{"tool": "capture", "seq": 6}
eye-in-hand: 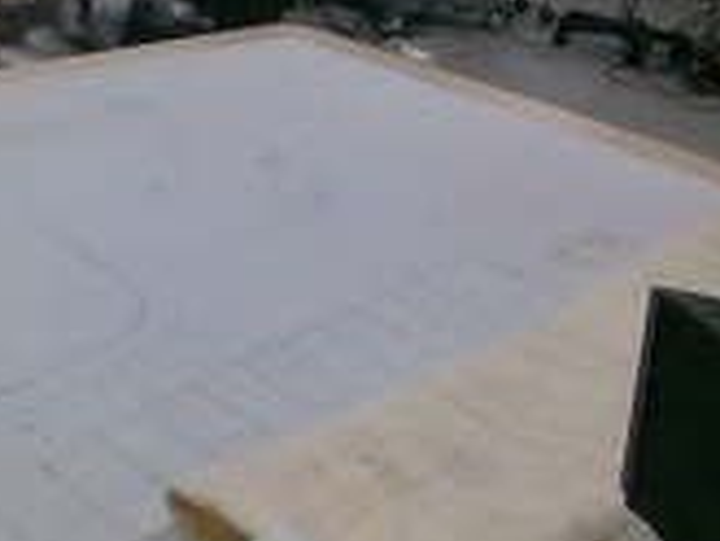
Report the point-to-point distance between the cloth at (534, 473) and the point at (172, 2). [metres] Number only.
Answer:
2.54
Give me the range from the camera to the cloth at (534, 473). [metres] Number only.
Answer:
0.25
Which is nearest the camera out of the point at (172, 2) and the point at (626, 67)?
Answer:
point at (172, 2)
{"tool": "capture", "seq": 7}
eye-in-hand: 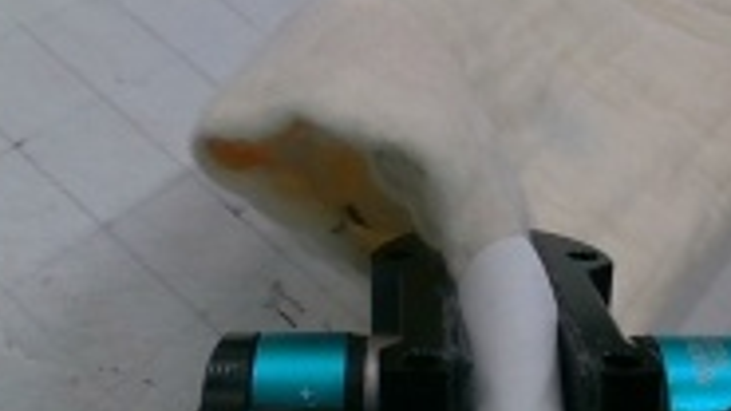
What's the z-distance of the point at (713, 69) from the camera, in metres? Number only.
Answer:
0.20
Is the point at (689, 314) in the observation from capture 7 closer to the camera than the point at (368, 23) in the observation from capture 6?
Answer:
Yes
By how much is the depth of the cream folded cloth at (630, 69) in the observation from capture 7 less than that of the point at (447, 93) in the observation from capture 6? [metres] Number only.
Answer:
0.41
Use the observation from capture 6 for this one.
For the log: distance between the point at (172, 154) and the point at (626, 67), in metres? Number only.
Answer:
3.45
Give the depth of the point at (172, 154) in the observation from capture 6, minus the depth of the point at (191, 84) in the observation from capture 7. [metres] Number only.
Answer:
0.27
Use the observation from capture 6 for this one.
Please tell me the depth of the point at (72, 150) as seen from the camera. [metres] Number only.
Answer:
0.43
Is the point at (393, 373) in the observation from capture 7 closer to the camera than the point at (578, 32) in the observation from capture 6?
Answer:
Yes
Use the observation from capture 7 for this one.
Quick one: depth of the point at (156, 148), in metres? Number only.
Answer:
0.16
